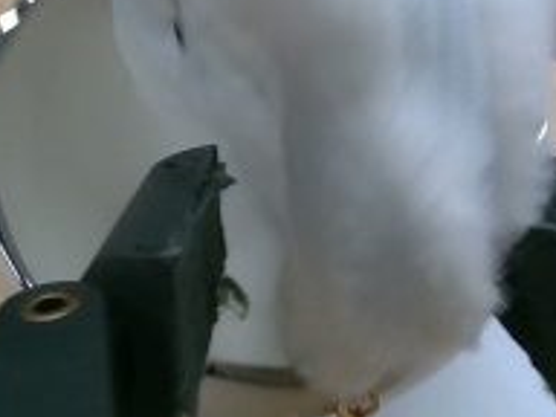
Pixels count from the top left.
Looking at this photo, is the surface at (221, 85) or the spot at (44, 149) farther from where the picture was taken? the spot at (44, 149)
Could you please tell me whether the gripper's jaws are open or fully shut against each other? Open
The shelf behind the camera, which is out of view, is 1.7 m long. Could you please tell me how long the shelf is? 1.7 m
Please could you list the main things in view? There is a fluffy white object, dark gripper jaws, a pale round surface behind them, and a small gold-coloured piece at the bottom edge.
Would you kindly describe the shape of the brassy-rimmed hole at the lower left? It is round, looking like an oval from this angle.
